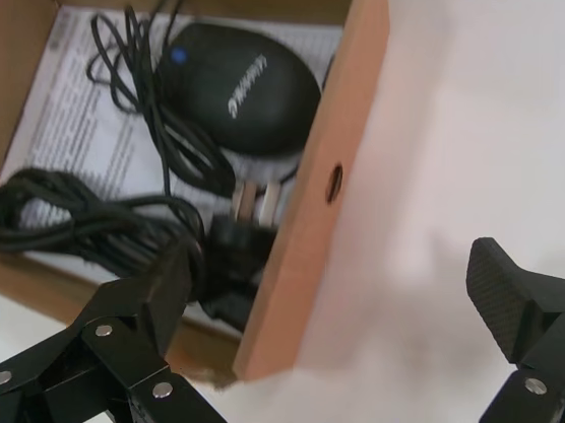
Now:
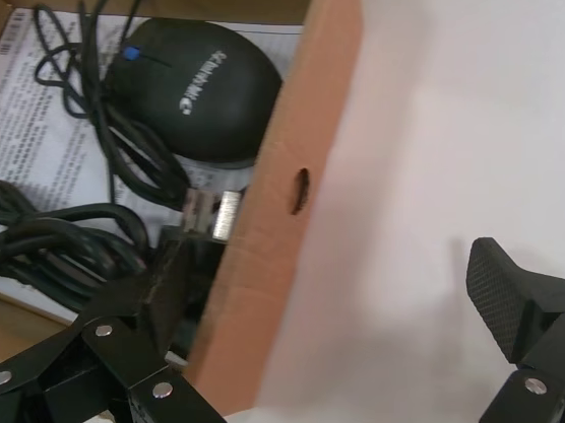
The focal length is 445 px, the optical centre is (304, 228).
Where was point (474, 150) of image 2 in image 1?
[489, 145]
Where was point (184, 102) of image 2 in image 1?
[231, 104]
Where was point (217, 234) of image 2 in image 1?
[261, 222]
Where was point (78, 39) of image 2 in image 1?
[126, 40]
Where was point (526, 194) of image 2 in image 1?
[536, 186]
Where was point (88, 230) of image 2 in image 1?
[149, 218]
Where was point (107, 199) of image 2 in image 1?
[161, 189]
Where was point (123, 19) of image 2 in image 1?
[164, 20]
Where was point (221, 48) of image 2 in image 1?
[262, 53]
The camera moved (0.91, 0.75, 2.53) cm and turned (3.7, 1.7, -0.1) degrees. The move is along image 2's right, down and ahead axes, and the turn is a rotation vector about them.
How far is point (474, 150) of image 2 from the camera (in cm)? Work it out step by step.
In image 1: (489, 145)
Lens distortion: small
Without the rotation = (489, 145) rotated by (-3.7, -1.7, 0.1) degrees = (472, 176)
Parallax in y = 176 − 150 = 26 px
Pixels from centre = 176 − 228 = -52 px
Depth = (focal length × move down − pixels from centre × move ahead) ÷ parallax = (445 × 0.75 − (-52) × 2.53) ÷ 26 = (333.75 − (-131.56)) ÷ 26 = 465.31 ÷ 26 = 17.9 cm
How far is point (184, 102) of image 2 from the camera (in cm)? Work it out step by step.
In image 1: (231, 104)
Lens distortion: small
Without the rotation = (231, 104) rotated by (-3.7, -1.7, 0.1) degrees = (219, 134)
Parallax in x = 219 − 184 = 35 px
Pixels from centre = 219 − 304 = -85 px
Depth = (focal length × move right − pixels from centre × move ahead) ÷ parallax = (445 × 0.91 − (-85) × 2.53) ÷ 35 = (404.95 − (-215.05)) ÷ 35 = 620 ÷ 35 = 17.7 cm
